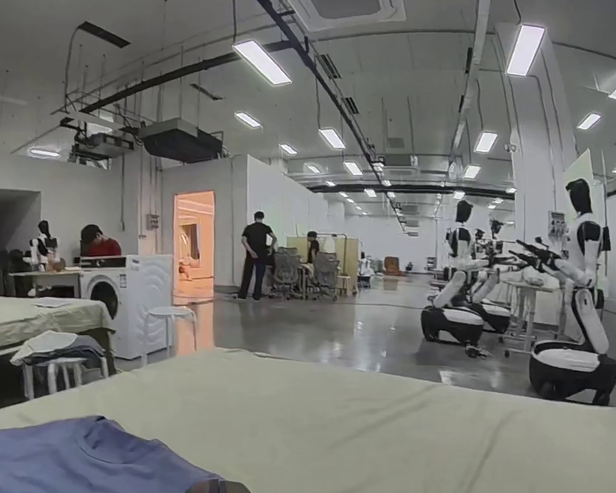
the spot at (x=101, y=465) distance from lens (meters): 0.4
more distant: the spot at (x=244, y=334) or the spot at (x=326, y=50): spot at (x=326, y=50)
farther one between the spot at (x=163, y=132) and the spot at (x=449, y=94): spot at (x=449, y=94)
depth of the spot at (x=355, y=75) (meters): 7.9
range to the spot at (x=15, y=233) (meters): 5.8
